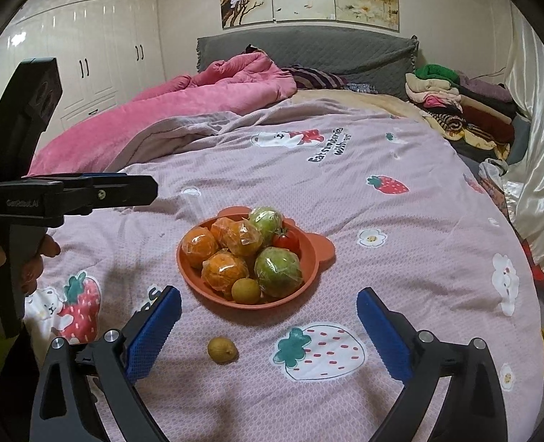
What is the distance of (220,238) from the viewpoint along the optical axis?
0.238m

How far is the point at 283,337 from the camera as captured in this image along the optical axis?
0.170 metres

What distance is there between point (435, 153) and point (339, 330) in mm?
567

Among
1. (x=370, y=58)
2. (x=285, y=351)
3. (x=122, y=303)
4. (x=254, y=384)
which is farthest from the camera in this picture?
(x=370, y=58)

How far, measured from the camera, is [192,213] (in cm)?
28.7

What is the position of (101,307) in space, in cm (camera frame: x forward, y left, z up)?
(18.3, 19.4, -9.7)

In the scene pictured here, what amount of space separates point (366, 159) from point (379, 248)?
0.246m

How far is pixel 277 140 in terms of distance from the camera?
1.610 ft

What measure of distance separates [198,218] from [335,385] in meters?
0.249

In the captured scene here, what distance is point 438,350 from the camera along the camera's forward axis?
5.2 cm

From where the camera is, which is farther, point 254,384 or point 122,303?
point 122,303

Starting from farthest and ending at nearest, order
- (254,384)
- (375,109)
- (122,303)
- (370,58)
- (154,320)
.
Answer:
(370,58) → (375,109) → (122,303) → (254,384) → (154,320)

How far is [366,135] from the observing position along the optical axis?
0.526 m

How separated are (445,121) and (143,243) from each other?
1.626 m

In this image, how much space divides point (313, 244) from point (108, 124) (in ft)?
1.933

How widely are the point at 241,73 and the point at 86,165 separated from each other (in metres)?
1.268

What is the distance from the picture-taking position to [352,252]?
0.756 feet

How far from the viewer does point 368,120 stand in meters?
0.648

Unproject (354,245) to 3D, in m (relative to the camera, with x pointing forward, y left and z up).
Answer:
(0.237, -0.093, -0.027)

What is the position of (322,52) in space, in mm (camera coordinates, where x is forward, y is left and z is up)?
(1497, -451, 1486)

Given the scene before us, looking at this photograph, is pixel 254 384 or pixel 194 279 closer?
pixel 254 384

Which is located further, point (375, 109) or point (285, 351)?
point (375, 109)

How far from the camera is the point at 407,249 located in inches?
8.62
